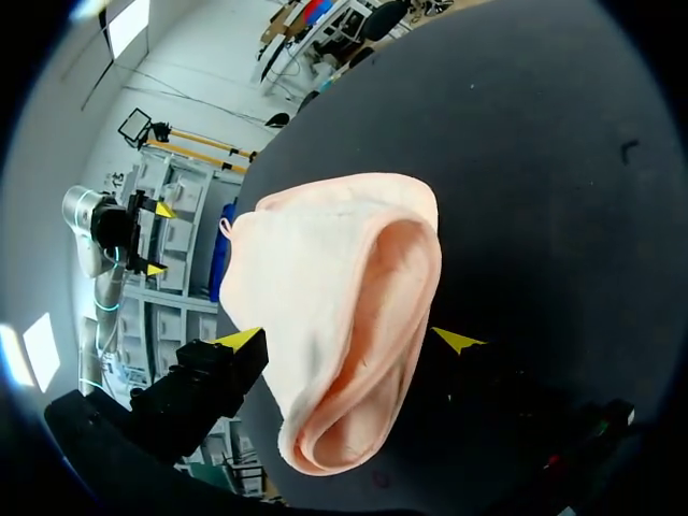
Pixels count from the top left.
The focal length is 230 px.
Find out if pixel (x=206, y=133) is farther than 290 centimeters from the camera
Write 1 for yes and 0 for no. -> 0
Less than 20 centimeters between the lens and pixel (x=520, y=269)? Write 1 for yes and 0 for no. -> 1
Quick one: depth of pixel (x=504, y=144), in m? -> 0.087
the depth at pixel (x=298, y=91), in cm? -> 203.2
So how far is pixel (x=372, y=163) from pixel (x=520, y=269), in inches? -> 5.2
